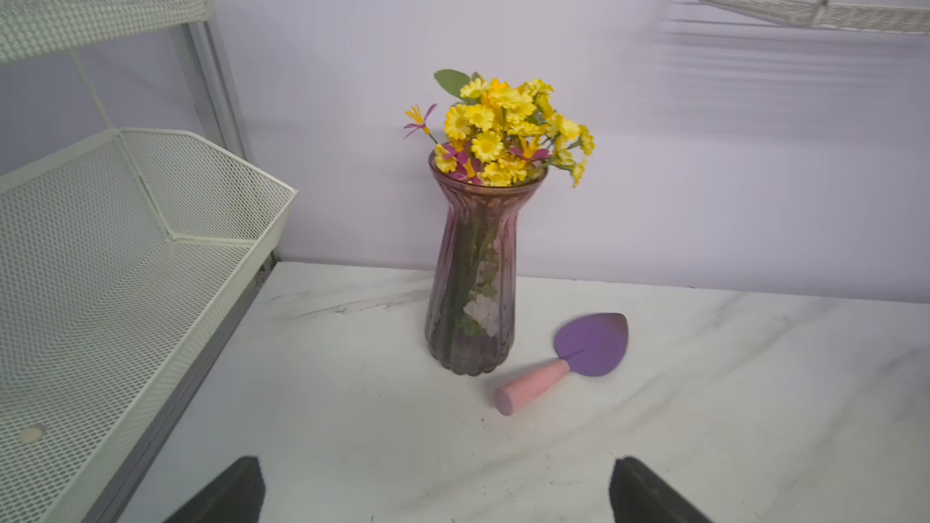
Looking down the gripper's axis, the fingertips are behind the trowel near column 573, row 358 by 27 cm.
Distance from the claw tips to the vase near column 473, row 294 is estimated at 26 cm.
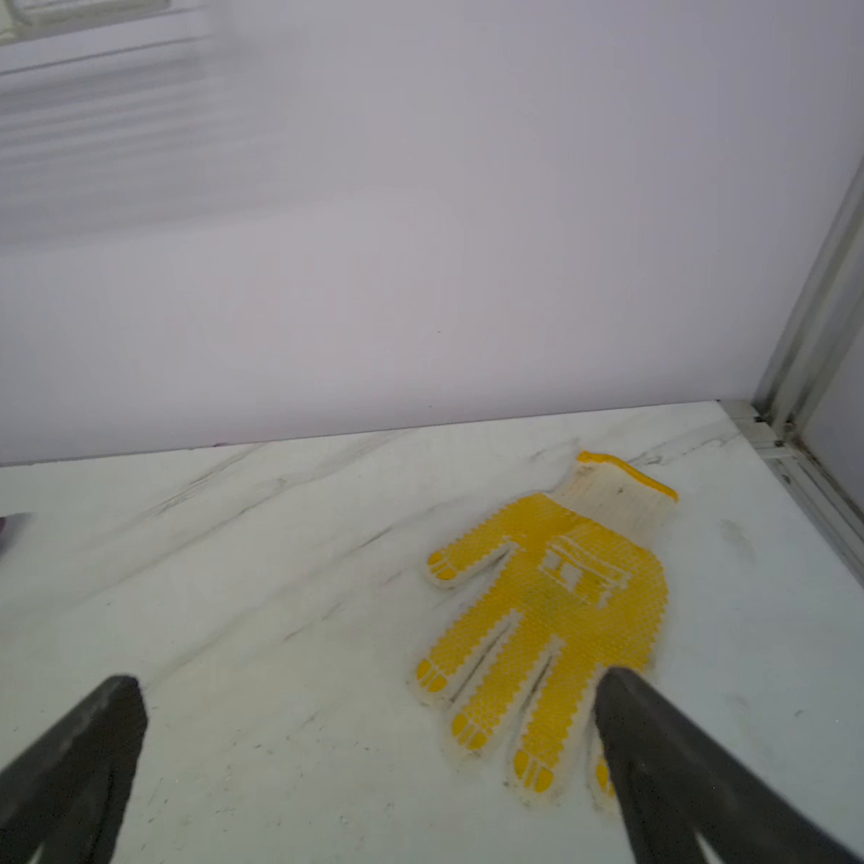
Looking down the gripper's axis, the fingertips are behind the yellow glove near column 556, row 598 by 18 cm.
